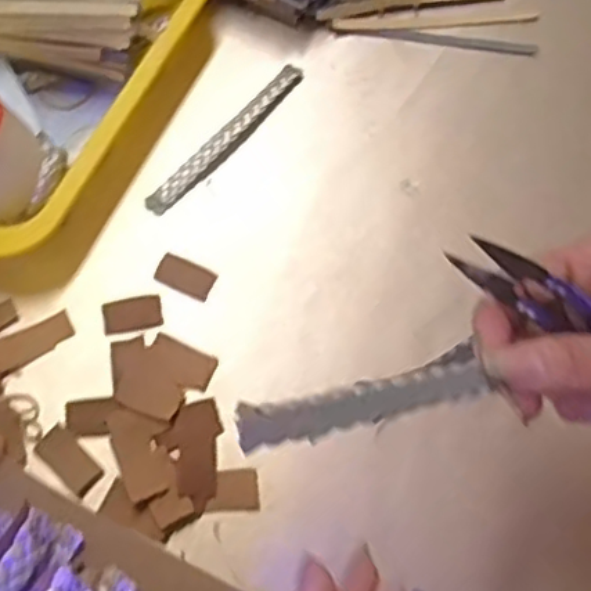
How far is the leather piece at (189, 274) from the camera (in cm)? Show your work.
Endpoints: (158, 263), (212, 288)
Real size ≈ 3.4 cm
Size in the image = √((212 − 158)² + (288 − 263)²) = 60 px
Focal length ≈ 790 px
Distance = focal length × real size / size in the image = 790 × 3.4 / 60 = 44.8 cm
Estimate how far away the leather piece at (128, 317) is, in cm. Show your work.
Endpoints: (102, 320), (162, 308)
Real size ≈ 3.4 cm
Size in the image = √((162 − 102)² + (320 − 308)²) = 61 px
Distance = focal length × real size / size in the image = 790 × 3.4 / 61 = 44.0 cm
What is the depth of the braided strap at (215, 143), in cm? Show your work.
Endpoints: (151, 212), (301, 70)
Real size ≈ 13.1 cm
Size in the image = √((301 − 151)² + (212 − 70)²) = 207 px
Distance = focal length × real size / size in the image = 790 × 13.1 / 207 = 50.0 cm
